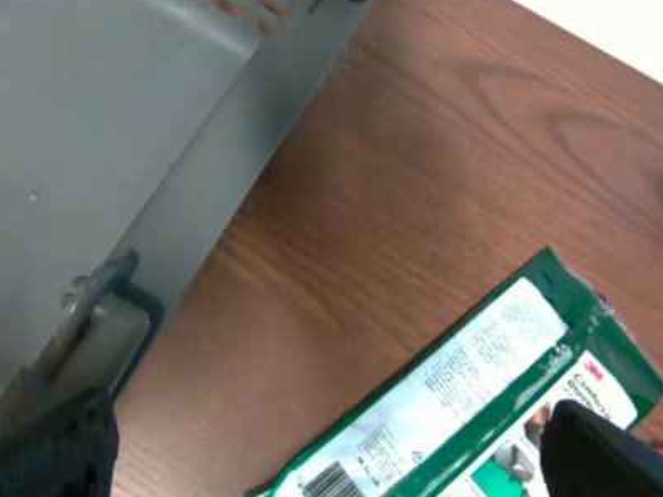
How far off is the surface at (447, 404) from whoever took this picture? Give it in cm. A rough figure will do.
38 centimetres, roughly.
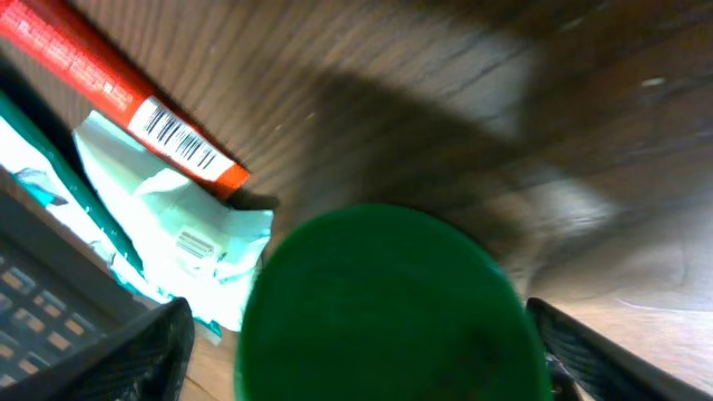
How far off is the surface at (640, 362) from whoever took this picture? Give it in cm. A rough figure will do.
6 centimetres, roughly.
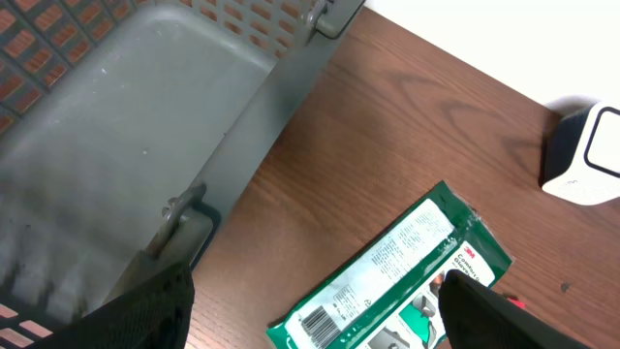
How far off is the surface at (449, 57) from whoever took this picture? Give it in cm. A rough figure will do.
51 centimetres, roughly.
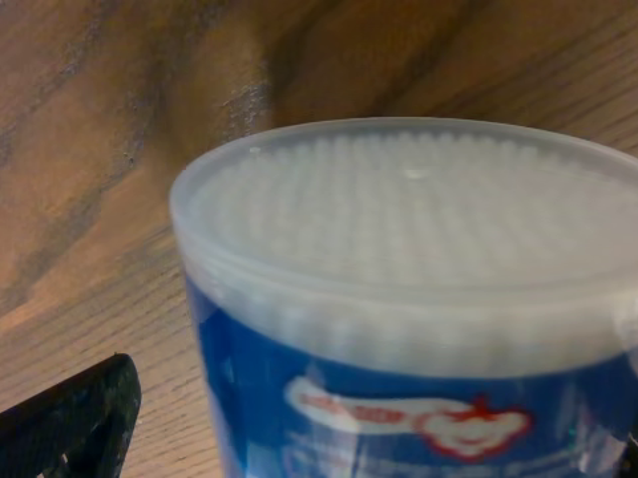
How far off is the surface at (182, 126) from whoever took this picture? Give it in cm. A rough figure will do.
11 centimetres, roughly.
